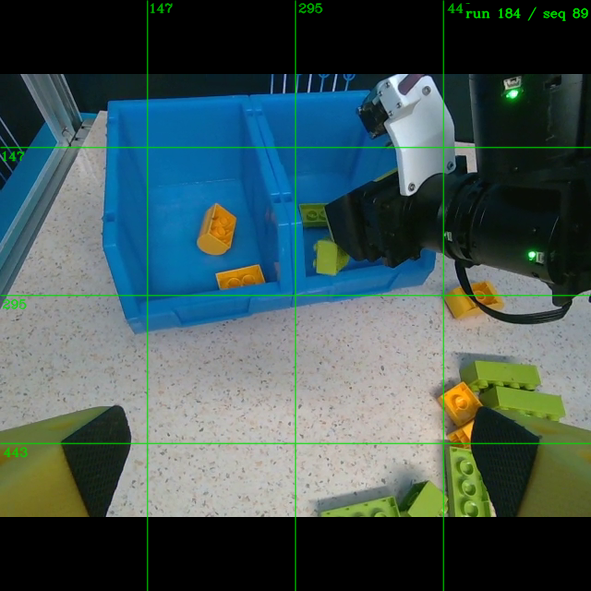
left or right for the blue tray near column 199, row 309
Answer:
Going by the photo, left.
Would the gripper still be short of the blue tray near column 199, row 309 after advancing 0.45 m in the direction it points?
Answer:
Nope
